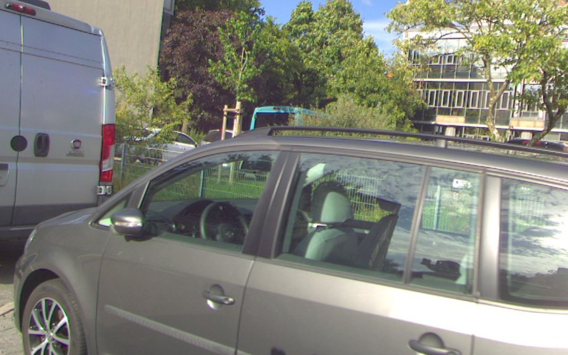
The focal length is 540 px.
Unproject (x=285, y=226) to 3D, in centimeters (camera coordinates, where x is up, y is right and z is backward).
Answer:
(-21, 1, -244)

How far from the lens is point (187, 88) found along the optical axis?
33799mm

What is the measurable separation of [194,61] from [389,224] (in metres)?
33.9

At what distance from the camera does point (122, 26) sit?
3317 cm

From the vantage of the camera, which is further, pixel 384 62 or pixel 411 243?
pixel 384 62

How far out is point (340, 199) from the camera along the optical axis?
8.62 ft

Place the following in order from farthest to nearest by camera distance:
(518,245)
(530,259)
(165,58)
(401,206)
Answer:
1. (165,58)
2. (401,206)
3. (530,259)
4. (518,245)

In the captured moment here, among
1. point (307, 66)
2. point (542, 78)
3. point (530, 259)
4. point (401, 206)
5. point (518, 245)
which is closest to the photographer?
point (518, 245)

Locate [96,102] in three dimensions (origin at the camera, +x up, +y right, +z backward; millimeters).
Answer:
(747, -1914, -5927)

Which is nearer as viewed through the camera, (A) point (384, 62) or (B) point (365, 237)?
(B) point (365, 237)

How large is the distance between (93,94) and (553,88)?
6409 mm

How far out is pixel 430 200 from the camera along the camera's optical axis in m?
2.11

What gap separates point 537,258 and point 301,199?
40.2 inches

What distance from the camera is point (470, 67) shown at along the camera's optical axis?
25.2 ft

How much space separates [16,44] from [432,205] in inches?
180

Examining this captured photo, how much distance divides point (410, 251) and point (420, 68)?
640 cm

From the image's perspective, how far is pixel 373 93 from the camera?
133ft

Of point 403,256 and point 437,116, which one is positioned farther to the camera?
point 437,116

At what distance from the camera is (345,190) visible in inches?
108

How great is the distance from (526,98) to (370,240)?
6110 mm

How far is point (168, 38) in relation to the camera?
34828mm

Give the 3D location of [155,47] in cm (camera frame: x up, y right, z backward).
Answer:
(776, -782, -3492)

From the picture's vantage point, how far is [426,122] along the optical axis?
159 feet
